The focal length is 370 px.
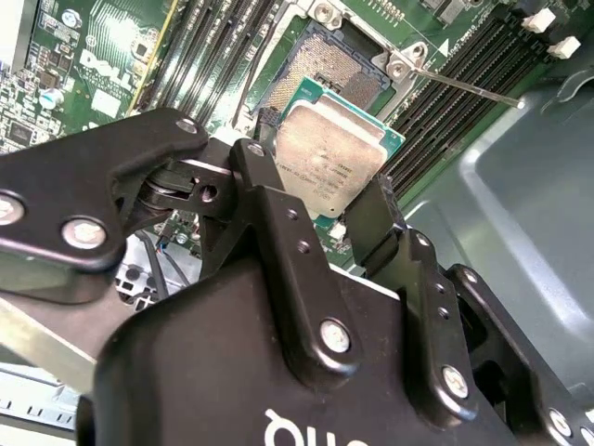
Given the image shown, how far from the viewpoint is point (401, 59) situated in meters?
0.184

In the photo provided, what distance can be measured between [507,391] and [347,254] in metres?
0.178

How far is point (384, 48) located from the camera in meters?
0.182

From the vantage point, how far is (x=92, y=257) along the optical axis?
0.194ft

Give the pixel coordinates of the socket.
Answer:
(339, 70)

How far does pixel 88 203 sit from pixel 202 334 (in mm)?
32

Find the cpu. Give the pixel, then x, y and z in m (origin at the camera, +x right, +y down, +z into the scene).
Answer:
(329, 153), at (0.014, -0.027, 0.145)

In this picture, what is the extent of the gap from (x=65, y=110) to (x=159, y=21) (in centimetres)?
7.6

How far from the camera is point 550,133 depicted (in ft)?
0.588

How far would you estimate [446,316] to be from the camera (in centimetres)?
9.1

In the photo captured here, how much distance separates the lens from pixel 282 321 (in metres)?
0.069

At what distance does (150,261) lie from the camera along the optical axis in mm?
234

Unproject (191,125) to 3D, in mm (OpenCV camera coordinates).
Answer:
(-30, -28, 108)

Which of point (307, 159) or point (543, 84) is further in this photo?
point (543, 84)

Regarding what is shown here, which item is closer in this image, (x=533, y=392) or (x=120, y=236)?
(x=120, y=236)

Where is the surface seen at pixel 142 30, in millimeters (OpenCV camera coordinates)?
(-75, -94, 179)

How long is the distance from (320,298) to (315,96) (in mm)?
87

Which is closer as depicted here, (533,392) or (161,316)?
(161,316)

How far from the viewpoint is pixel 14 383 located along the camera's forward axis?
0.753ft
